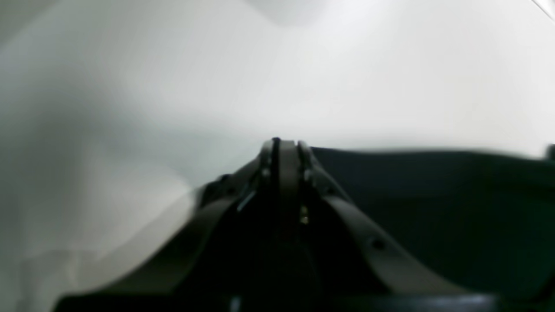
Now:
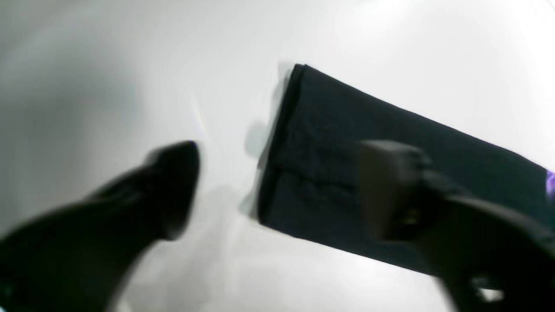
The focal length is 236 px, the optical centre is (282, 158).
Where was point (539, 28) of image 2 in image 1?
[487, 35]
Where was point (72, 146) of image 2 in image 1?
out of view
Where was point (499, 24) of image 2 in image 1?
[444, 36]
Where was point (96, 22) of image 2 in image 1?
out of view
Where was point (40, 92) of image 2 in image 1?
out of view
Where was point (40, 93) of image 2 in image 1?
out of view
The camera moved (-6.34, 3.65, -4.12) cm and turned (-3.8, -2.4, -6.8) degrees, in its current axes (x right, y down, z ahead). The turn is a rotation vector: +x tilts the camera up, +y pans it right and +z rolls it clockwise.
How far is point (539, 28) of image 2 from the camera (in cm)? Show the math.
In image 1: (487, 35)
Lens distortion: too large to triangulate
Depth by eye ≈ 33.5 cm
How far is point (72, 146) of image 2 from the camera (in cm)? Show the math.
In image 1: out of view, so can't triangulate
Depth by eye ≈ 20.7 cm
